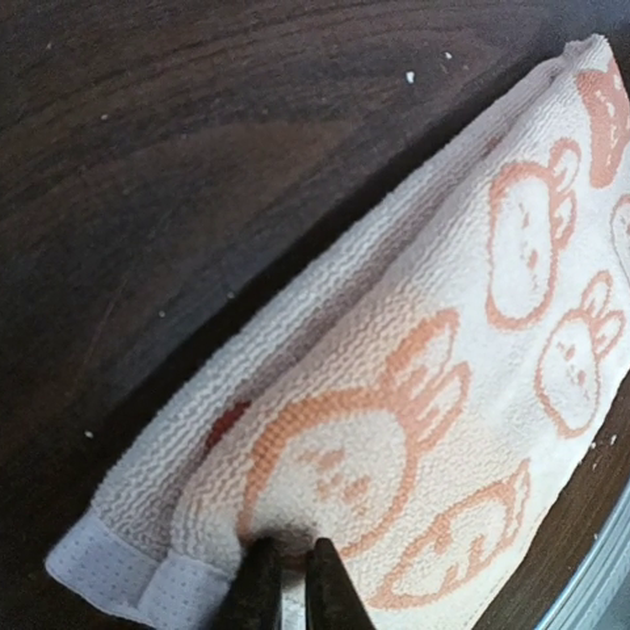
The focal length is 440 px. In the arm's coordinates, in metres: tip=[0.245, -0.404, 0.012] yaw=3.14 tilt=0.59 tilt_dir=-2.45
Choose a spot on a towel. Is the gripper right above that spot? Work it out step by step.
Towel: at (406, 410)
Going straight down, the gripper lands at: (292, 557)
Offset right in the image ≈ 0.023 m
Offset up in the image ≈ 0.035 m
Image right, in the arm's axes = (cos(yaw), sin(yaw)) = (cos(3.14), sin(3.14)) = (-1.000, 0.002)
Image up, in the arm's axes = (-sin(yaw), cos(yaw)) = (-0.002, -1.000)
Move = offset right * image right + offset up * image up = 0.023 * (-1.000, 0.002) + 0.035 * (-0.002, -1.000) = (-0.023, -0.035) m
Target = tip + move = (0.245, -0.404) + (-0.023, -0.035) = (0.222, -0.439) m
Length of the move = sqrt((-0.023)^2 + (-0.035)^2) = 0.042 m
Lined up (within 0.02 m)? 0.042 >= 0.02, so no
